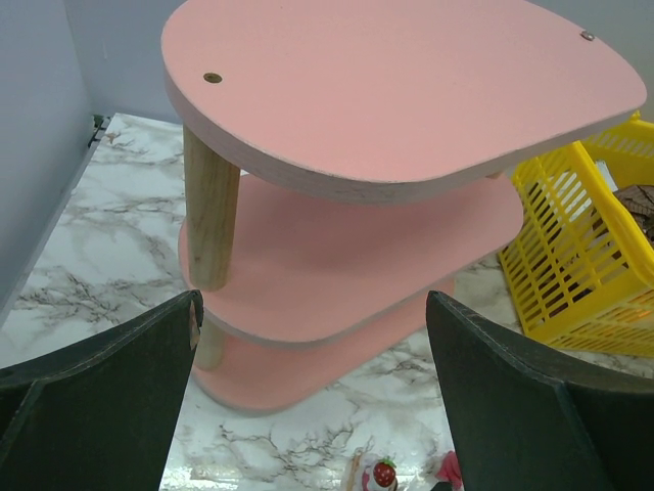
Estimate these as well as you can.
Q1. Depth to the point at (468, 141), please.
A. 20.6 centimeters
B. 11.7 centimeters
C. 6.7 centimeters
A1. A

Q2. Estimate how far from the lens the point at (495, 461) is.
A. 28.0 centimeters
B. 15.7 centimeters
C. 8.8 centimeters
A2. C

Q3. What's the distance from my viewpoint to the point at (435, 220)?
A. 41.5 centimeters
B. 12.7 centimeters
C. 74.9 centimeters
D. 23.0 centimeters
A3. A

